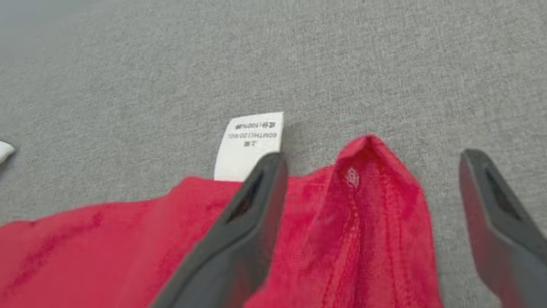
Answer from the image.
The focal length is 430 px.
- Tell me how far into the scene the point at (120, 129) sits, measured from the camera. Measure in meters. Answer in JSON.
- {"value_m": 0.263}
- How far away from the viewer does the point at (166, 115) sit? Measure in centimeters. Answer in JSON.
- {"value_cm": 24.9}
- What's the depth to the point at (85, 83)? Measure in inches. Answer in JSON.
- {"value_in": 12.1}
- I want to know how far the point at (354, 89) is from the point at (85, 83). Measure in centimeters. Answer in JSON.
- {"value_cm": 19.5}
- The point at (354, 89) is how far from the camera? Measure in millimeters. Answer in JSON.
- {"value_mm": 194}
